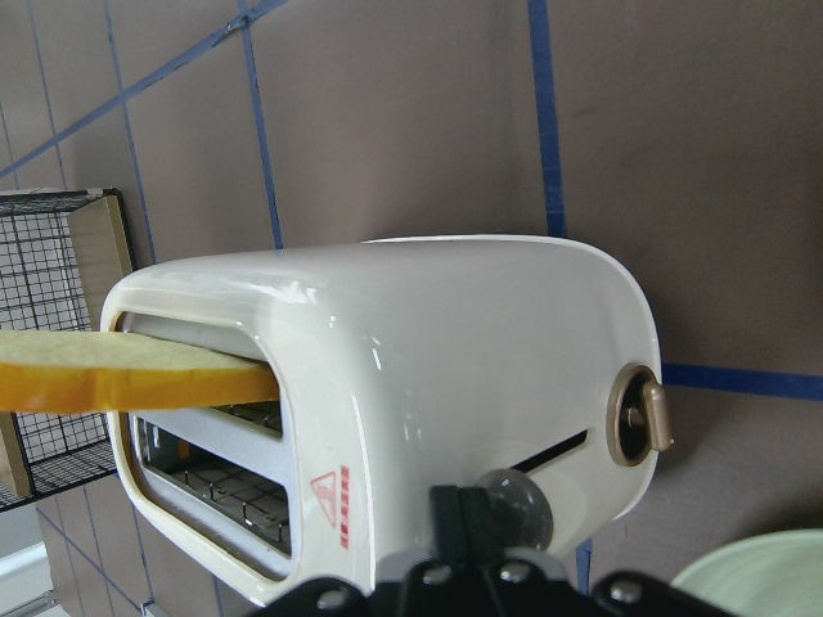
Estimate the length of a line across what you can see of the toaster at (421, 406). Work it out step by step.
Physical size ≈ 25.4 cm
Edges: (114, 445), (659, 377)
Size in pixels = √((659 − 114)² + (445 − 377)²) = 549 px
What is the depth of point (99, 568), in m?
1.08
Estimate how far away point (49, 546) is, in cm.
139.2
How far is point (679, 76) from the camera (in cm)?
23.8
